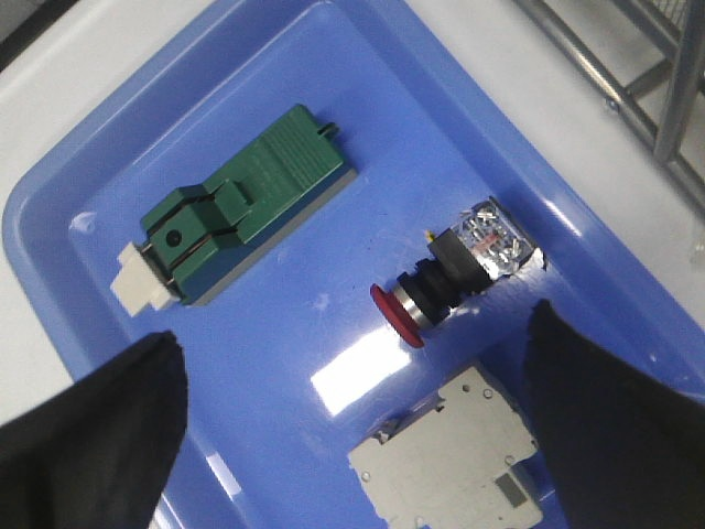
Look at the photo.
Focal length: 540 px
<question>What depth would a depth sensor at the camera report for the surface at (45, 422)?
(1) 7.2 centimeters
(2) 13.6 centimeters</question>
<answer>1</answer>
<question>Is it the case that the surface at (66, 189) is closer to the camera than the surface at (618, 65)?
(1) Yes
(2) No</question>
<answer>2</answer>
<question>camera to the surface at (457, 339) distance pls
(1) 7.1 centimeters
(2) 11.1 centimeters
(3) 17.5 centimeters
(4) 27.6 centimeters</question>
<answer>4</answer>
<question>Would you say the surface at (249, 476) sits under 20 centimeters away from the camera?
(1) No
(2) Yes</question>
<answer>1</answer>
